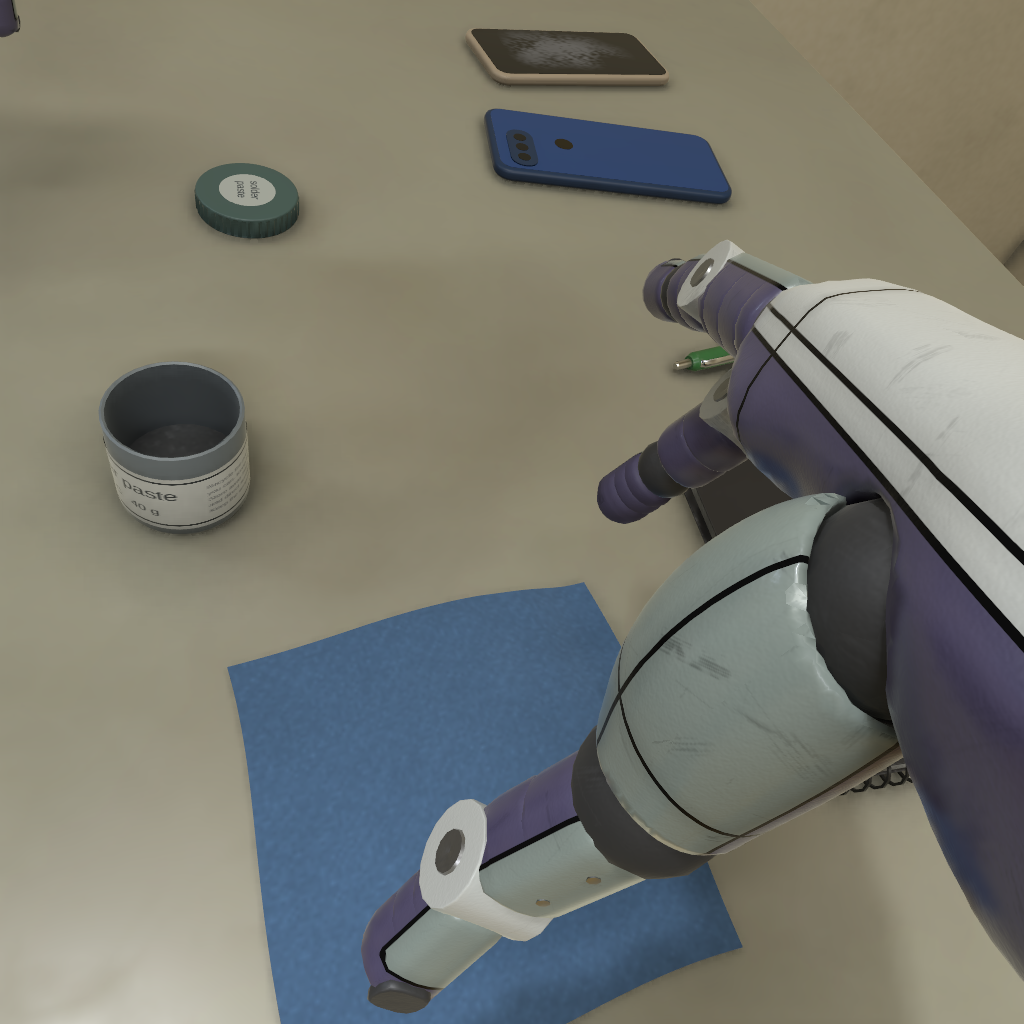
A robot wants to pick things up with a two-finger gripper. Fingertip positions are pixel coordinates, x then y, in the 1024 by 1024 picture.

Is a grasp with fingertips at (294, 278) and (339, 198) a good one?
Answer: No

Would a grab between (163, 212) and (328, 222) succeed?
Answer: Yes

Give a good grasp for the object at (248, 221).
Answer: [[173, 202], [318, 209]]

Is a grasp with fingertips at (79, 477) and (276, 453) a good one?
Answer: Yes

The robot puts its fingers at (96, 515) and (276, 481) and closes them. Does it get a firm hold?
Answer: Yes

